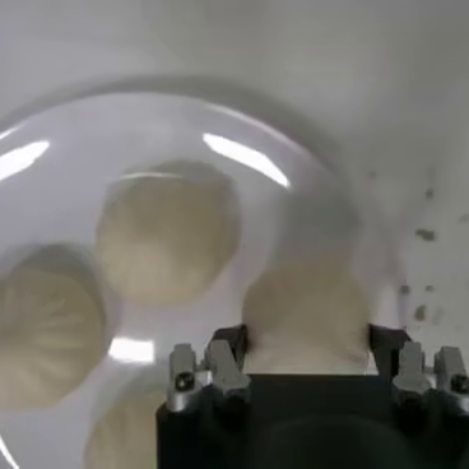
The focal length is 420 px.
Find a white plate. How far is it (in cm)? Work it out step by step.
Pixel: (17, 200)
Edges: (5, 131), (160, 380)
Size in the image = sqrt((160 - 5)^2 + (380 - 131)^2) = 293 px
True size: about 20.1 cm
Depth = focal length * true size / size in the image = 420 * 20.1 / 293 = 28.8 cm
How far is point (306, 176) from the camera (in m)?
0.312
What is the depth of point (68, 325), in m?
0.260
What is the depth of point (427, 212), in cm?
33.0
